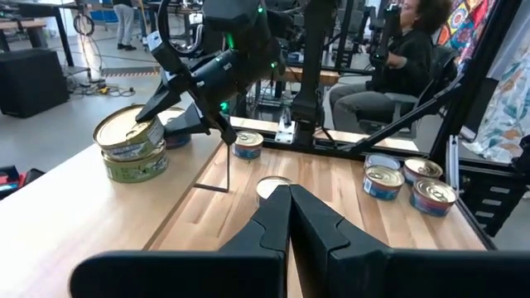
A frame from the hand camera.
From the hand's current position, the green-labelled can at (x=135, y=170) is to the left.
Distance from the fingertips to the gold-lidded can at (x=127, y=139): 29.7 centimetres.
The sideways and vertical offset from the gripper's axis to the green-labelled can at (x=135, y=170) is 18.7 centimetres to the left and 9.2 centimetres down.
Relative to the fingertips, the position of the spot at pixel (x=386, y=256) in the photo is lower.
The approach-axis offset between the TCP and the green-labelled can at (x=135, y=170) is 23.2 centimetres.
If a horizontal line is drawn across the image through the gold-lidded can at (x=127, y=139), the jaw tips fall below it.
